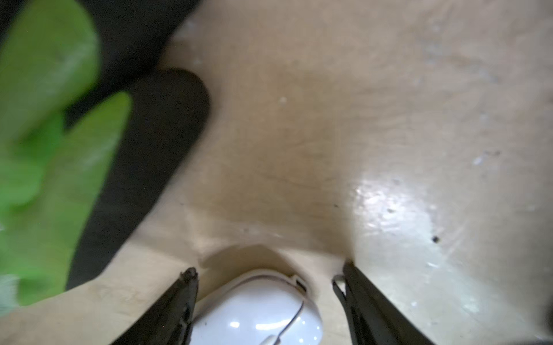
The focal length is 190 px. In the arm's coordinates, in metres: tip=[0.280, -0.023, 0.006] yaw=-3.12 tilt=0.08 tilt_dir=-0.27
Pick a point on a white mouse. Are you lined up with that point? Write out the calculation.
White mouse: at (262, 309)
Going straight down, the gripper lands at: (274, 278)
Offset right in the image ≈ -0.004 m
Offset up in the image ≈ 0.001 m
Image right, in the arm's axes = (cos(yaw), sin(yaw)) = (cos(-3.12), sin(-3.12)) = (-1.000, -0.022)
Image up, in the arm's axes = (-sin(yaw), cos(yaw)) = (0.022, -1.000)
Move = offset right × image right + offset up × image up = -0.004 × (-1.000, -0.022) + 0.001 × (0.022, -1.000) = (0.004, -0.001) m
New position = tip + move = (0.280, -0.023) + (0.004, -0.001) = (0.284, -0.024) m
Distance to move = √(0.004² + (-0.001)²) = 0.004 m
Lined up (within 0.02 m)? 0.004 < 0.02, so yes
